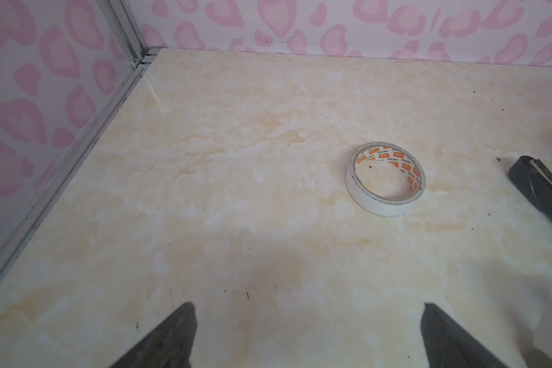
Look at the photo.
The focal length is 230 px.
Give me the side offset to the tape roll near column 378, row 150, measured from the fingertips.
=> Probably 9.9 cm to the right.
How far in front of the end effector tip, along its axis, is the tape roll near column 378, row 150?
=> Something like 23.0 cm.
